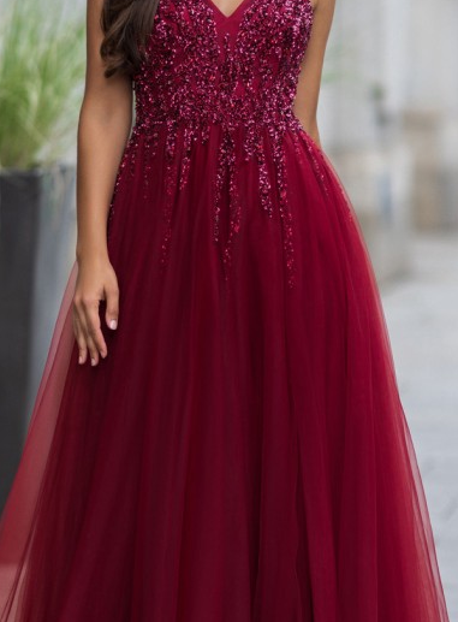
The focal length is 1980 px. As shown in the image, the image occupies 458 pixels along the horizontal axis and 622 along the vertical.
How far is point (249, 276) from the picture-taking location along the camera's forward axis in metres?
3.72

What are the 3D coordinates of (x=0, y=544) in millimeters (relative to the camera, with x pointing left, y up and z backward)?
(453, -462, -3938)

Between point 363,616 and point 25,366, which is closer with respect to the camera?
point 363,616

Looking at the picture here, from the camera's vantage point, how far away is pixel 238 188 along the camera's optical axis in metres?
3.71

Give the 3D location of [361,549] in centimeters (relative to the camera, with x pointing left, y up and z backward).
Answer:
(-25, -44, -370)

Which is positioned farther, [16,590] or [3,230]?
[3,230]

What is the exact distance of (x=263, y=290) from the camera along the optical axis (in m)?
3.70

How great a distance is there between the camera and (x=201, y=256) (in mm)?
3692

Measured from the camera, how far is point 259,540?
3.69m

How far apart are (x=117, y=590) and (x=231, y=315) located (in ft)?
1.81

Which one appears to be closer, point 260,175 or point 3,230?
point 260,175

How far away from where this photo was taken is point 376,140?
1149 cm

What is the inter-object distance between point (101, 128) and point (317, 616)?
1.00 m

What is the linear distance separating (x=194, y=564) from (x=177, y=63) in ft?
3.03

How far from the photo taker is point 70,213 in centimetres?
583

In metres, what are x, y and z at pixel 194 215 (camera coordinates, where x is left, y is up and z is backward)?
(0.07, 0.18, -3.72)

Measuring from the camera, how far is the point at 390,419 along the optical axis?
3806 mm

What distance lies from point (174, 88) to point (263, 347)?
51 centimetres

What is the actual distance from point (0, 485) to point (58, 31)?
1.33 meters

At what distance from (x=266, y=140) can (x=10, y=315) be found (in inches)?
83.0

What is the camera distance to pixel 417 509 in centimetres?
384
